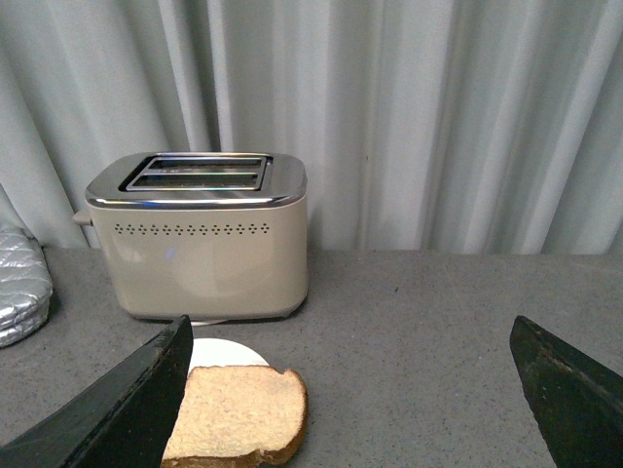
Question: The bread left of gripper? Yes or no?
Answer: yes

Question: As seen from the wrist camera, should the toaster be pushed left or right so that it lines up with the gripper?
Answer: right

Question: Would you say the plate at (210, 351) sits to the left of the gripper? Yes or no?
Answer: yes

